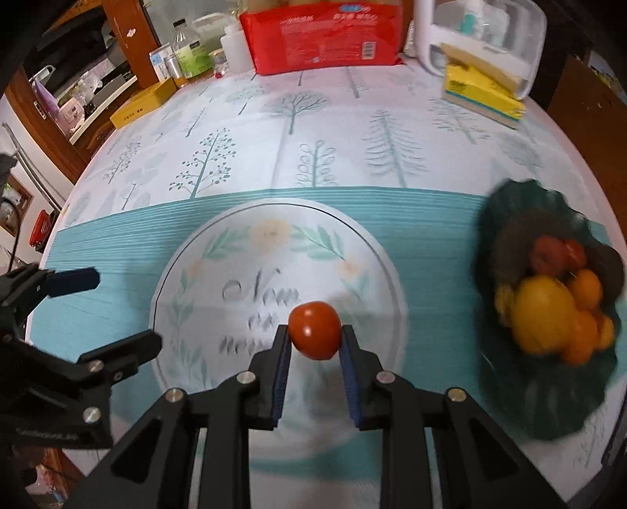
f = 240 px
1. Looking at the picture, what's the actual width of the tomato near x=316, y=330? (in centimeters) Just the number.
2.4
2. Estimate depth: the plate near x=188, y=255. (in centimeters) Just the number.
18.8
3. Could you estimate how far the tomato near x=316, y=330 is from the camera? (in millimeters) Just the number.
102
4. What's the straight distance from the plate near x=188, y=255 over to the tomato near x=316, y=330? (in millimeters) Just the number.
145
